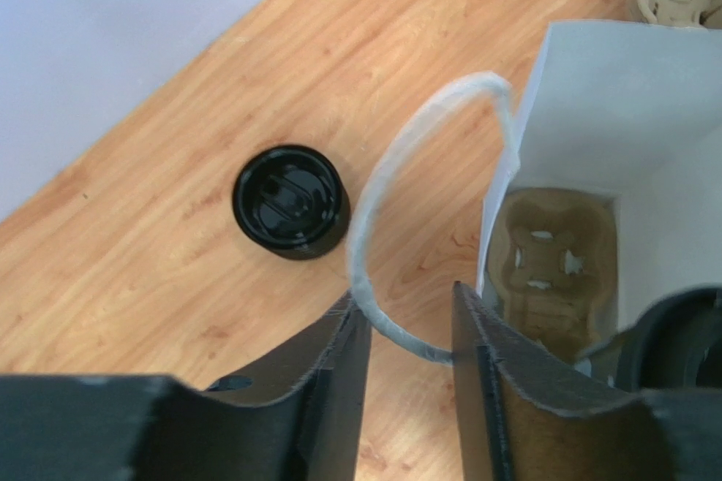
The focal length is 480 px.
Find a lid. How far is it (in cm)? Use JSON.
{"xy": [291, 199], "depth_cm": 40.0}
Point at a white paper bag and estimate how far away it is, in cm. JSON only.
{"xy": [681, 122], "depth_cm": 26.4}
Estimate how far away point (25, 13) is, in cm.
35.6
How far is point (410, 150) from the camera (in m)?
0.466
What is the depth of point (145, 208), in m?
0.472
